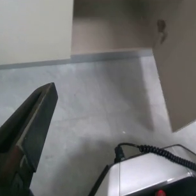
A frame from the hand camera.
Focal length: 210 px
Determine whether the surface at x=32, y=64 or the surface at x=188, y=179 is closer to the camera. Use a full sentence. Of the surface at x=32, y=64 and the surface at x=188, y=179, the lower depth value goes to the surface at x=188, y=179.
Of the surface at x=42, y=66 and the surface at x=25, y=17, is the latter farther from the camera? (Y/N) N
Estimate depth: the surface at x=107, y=25. Use centimetres. Use a full sentence. Looking through the camera, the surface at x=107, y=25 is about 89.2 centimetres away.
How far away does the surface at x=77, y=181 sit from the point where this was shot (centimetres)? Use a full sentence. From where the picture was taken, the surface at x=77, y=181 is about 76.5 centimetres away.
Find the distance between the surface at x=124, y=59 and the camera. Use centimetres. Use a full sentence. The z-distance from the camera to the surface at x=124, y=59 is 101.6 centimetres.
dist the surface at x=188, y=179 to the surface at x=32, y=64 (centimetres)? Use a full sentence. The surface at x=188, y=179 and the surface at x=32, y=64 are 73.0 centimetres apart.
Let me check the distance from the surface at x=77, y=181 to the surface at x=107, y=25. Use centimetres. Use a full sentence. The distance from the surface at x=77, y=181 to the surface at x=107, y=25 is 63.2 centimetres.
